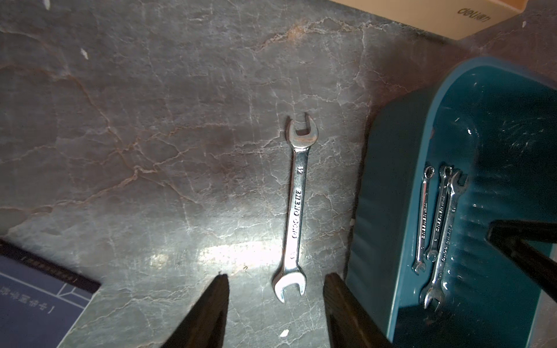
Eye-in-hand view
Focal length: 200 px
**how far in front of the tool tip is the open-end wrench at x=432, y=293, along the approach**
Approximately 74 mm.

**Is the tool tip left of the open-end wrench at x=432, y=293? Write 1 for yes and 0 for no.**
1

